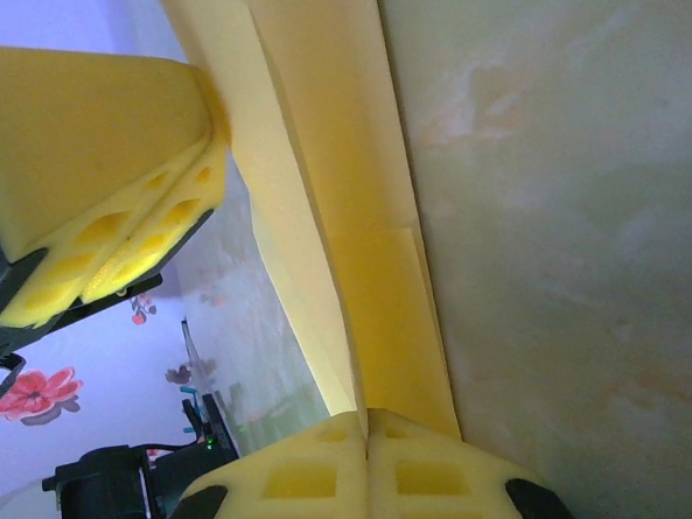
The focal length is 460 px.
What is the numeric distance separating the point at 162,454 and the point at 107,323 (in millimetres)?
298

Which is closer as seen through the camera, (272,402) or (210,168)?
(210,168)

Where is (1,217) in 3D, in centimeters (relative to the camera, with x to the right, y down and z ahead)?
(-5.3, -0.6, 7.0)

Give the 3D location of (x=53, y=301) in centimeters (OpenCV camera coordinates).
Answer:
(-6.0, 0.9, 9.4)

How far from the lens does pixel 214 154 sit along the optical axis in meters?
0.089

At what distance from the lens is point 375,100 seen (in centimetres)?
7.1

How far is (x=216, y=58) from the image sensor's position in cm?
7.7

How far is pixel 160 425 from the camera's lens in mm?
745

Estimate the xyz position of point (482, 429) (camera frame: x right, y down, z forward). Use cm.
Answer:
(2.3, 2.8, 7.4)

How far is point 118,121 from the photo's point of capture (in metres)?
0.075

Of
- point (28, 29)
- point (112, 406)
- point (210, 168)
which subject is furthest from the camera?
point (112, 406)

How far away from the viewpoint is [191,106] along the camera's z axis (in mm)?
80

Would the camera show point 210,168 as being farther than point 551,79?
Yes

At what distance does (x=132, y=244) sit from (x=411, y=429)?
2.73 inches

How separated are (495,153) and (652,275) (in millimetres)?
25

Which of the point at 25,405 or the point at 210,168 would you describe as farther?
the point at 25,405

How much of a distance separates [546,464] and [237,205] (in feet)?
0.550

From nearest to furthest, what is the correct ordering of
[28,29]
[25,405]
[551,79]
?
1. [551,79]
2. [28,29]
3. [25,405]

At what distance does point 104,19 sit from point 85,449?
24.49 inches

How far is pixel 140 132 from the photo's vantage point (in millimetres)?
76

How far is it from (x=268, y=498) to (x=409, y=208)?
0.048m

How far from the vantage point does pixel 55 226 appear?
7.1 cm

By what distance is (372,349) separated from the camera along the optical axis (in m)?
0.084
